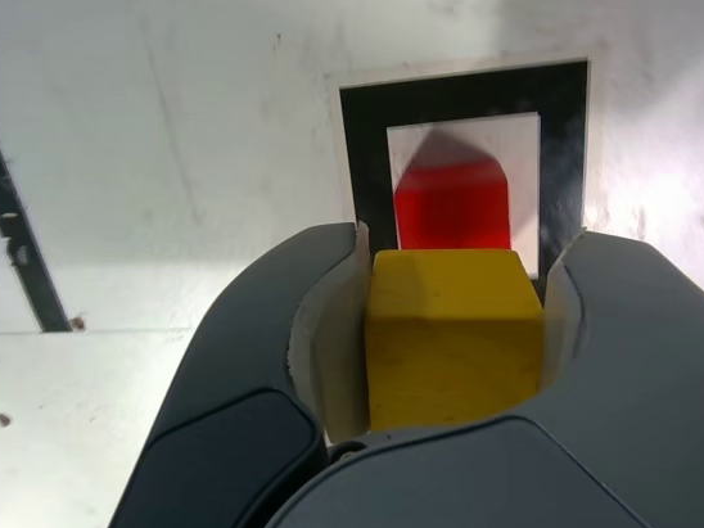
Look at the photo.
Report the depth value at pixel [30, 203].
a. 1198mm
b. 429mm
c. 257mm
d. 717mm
c
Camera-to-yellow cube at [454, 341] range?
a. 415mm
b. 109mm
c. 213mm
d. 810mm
b
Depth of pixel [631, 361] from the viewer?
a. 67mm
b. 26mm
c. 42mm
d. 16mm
a
